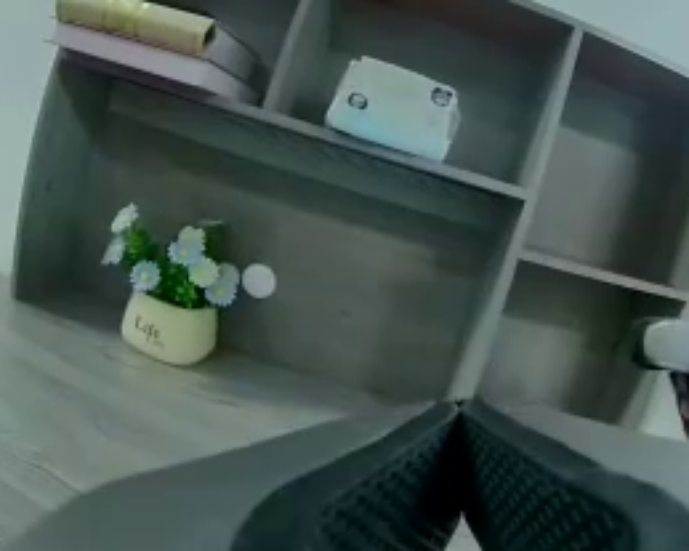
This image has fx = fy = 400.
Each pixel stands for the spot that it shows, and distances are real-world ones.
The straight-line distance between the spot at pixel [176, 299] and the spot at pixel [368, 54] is 16.3 in.
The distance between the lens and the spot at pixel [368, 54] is 20.2 in.
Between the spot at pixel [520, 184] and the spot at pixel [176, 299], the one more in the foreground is the spot at pixel [520, 184].
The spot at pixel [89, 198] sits 24.7 in from the camera.
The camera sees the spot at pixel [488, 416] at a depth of 4.0 in.
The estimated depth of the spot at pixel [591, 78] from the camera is 17.7 in.
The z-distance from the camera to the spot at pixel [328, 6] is 17.6 in.
